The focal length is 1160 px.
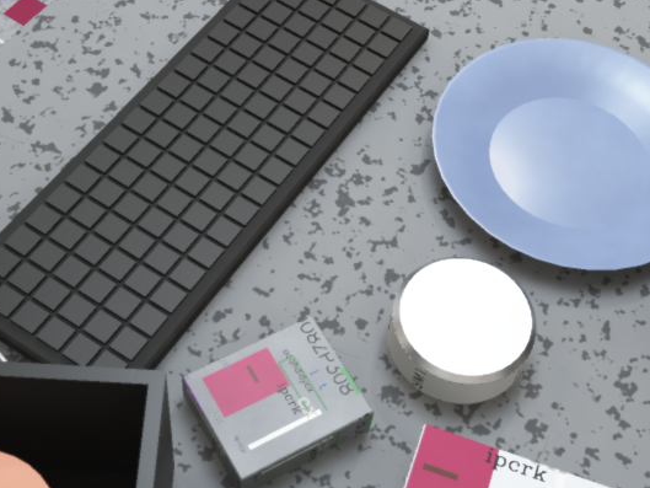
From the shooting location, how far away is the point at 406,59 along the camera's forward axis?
812mm

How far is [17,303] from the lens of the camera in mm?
678

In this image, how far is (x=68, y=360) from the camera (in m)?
0.664

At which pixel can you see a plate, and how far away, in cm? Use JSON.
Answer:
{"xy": [575, 154], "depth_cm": 78.6}

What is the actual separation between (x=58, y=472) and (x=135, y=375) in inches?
5.00

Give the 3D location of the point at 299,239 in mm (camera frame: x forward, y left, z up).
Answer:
(737, 16, 3)

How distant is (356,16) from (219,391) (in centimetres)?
31.2

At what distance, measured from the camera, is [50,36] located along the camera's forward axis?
2.665 ft

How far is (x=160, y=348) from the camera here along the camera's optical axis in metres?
0.673

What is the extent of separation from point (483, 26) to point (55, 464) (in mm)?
440

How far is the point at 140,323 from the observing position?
0.677m

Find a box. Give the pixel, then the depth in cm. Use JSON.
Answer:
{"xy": [277, 405], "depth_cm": 64.6}

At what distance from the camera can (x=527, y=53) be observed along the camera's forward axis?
2.672ft

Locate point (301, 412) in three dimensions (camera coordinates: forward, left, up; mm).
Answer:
(644, 13, -94)

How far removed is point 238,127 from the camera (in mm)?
760

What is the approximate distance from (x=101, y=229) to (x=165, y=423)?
185mm
